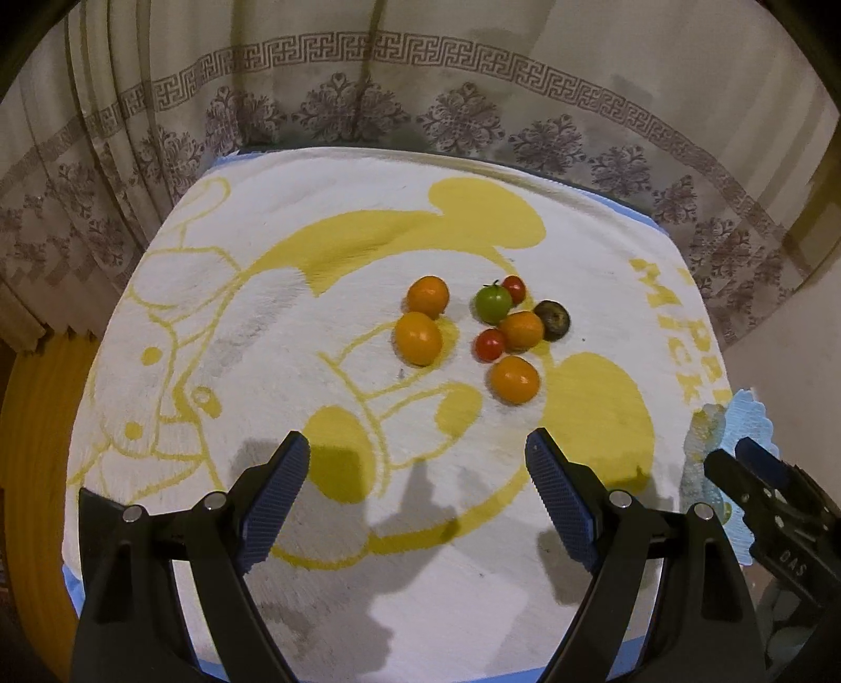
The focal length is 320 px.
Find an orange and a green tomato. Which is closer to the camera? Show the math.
Orange: pixel (419, 340), depth ~ 24.9 cm
Green tomato: pixel (492, 302), depth ~ 28.0 cm
Compare the depths: 24.9 < 28.0
Answer: orange
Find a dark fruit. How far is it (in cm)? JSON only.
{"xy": [553, 314], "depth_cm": 28.8}
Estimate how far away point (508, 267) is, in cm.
33.1
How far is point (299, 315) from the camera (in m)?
0.269
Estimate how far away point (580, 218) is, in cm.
40.0
